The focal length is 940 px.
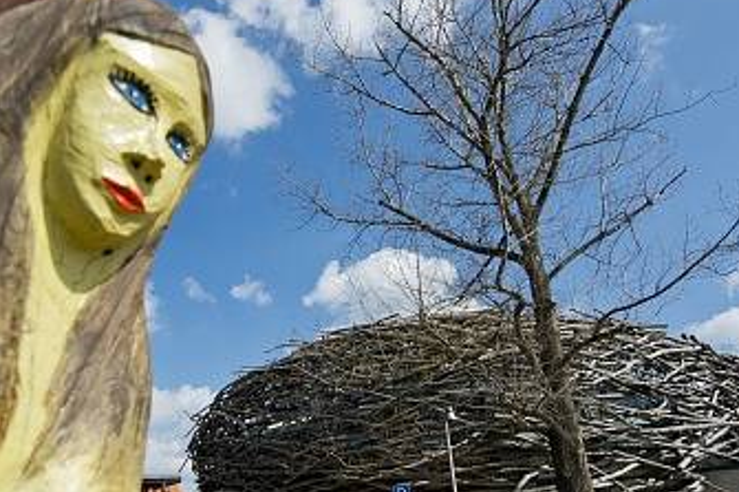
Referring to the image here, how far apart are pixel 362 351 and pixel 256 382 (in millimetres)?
6246

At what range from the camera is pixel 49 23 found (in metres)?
1.41

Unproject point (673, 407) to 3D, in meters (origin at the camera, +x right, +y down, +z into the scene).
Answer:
(7.85, 4.24, 25.74)

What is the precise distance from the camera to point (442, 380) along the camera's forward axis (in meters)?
23.8

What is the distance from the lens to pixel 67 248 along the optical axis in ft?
4.52

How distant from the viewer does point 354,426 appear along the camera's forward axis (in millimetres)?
25264

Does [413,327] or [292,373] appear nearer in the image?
[413,327]

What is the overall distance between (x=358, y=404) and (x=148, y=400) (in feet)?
78.6

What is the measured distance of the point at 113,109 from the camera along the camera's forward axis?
141 cm

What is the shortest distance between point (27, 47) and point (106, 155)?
0.20 metres

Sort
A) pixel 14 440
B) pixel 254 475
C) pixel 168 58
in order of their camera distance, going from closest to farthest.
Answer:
1. pixel 14 440
2. pixel 168 58
3. pixel 254 475

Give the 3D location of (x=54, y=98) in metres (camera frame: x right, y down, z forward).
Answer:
(-0.47, -0.22, 1.38)

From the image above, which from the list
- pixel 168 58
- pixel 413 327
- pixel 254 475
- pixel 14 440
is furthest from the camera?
pixel 254 475

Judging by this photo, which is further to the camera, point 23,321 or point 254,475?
point 254,475

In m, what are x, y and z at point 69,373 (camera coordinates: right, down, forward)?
(-0.44, 0.19, 1.34)

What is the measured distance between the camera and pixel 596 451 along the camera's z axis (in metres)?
24.2

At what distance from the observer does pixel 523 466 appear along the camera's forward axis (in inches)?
915

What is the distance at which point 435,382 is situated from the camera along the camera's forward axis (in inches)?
935

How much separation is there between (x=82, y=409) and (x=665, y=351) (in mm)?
27081

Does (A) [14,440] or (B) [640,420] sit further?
(B) [640,420]

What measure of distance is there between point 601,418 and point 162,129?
24314 mm

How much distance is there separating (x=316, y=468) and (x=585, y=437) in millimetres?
6917

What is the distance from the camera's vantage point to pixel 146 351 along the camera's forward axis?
5.07 ft
